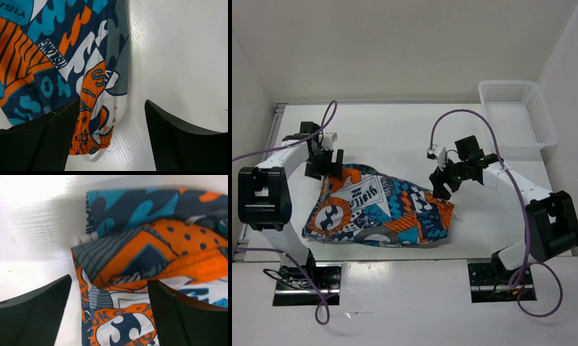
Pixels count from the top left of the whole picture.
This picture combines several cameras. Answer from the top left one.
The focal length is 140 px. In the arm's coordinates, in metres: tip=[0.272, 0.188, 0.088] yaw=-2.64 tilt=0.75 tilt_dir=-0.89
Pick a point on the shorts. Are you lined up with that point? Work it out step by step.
Shorts: pixel (63, 53)
Spot straight below the gripper: (114, 96)
Error right in the image ≈ -0.080 m
Error up in the image ≈ 0.056 m
Image right, in the arm's axes = (cos(yaw), sin(yaw)) = (cos(-2.64), sin(-2.64)) = (-0.877, -0.481)
Image up, in the arm's axes = (-sin(yaw), cos(yaw)) = (0.481, -0.877)
Move = error right × image right + error up × image up = -0.080 × (-0.877, -0.481) + 0.056 × (0.481, -0.877) = (0.097, -0.011) m
New position = tip + move = (0.272, 0.188) + (0.097, -0.011) = (0.369, 0.177) m
Length of the move = √(0.097² + (-0.011)²) = 0.098 m
Lined up (within 0.02 m)? 0.098 ≥ 0.02, so no
